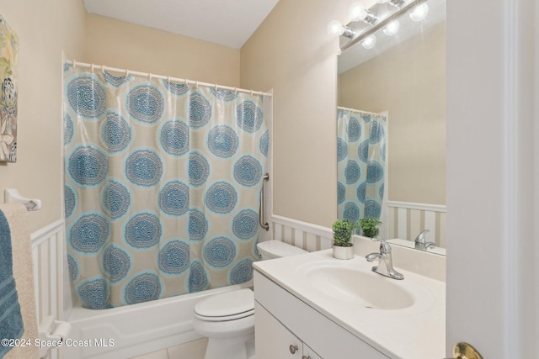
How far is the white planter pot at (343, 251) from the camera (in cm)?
127.3
